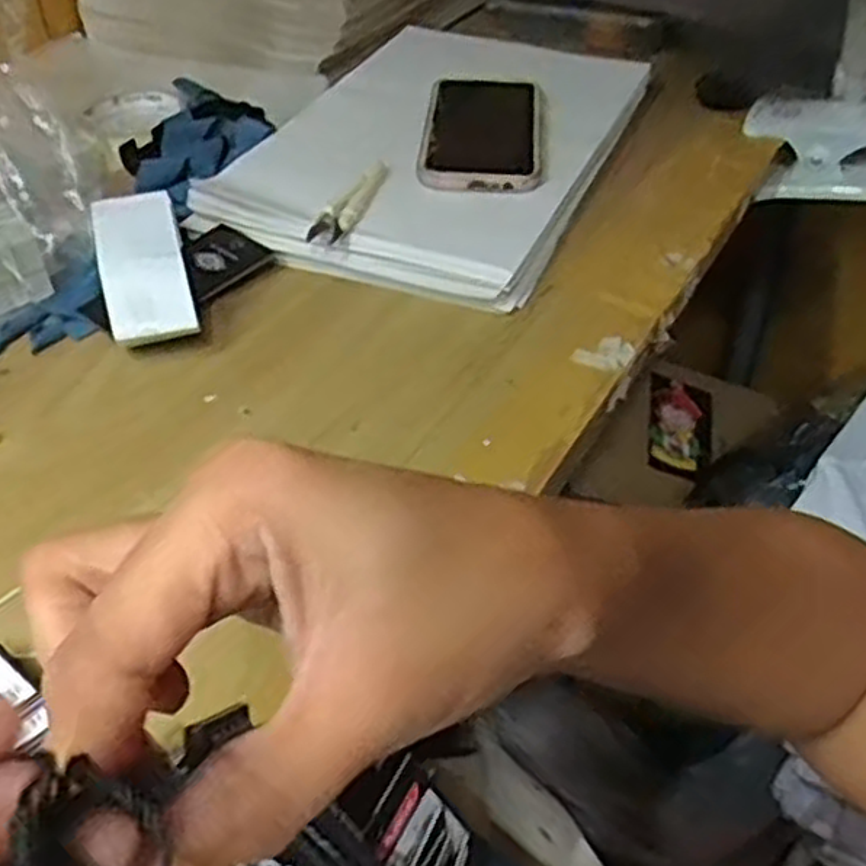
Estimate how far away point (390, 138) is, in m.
0.646
